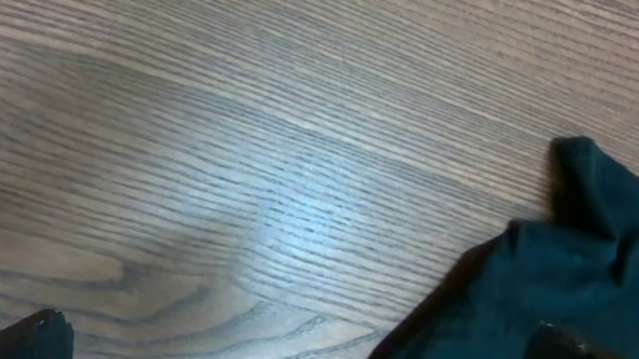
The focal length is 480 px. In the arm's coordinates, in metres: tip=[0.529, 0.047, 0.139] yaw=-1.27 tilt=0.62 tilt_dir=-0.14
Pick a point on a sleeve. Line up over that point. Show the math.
Sleeve: at (611, 241)
Spot straight below the gripper: (212, 265)
Error right in the image ≈ 0.230 m
Error up in the image ≈ 0.011 m
Image right, in the arm's axes = (cos(yaw), sin(yaw)) = (cos(-1.27), sin(-1.27)) = (0.296, -0.955)
Image up, in the arm's axes = (-sin(yaw), cos(yaw)) = (0.955, 0.296)
Move = error right · image right + error up · image up = 0.230 · (0.296, -0.955) + 0.011 · (0.955, 0.296) = (0.079, -0.216) m
Goal = tip + move = (0.529, 0.047) + (0.079, -0.216) = (0.608, -0.169) m
Distance to move = √(0.079² + (-0.216)²) = 0.230 m
Already lined up (within 0.02 m)? 0.230 ≥ 0.02, so no
